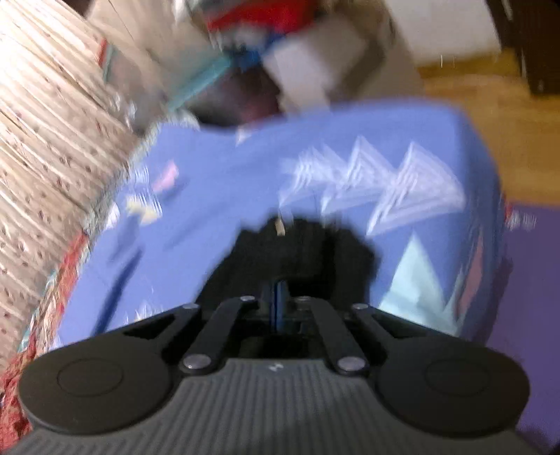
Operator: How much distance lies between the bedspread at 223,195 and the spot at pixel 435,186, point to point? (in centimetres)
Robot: About 29 cm apart.
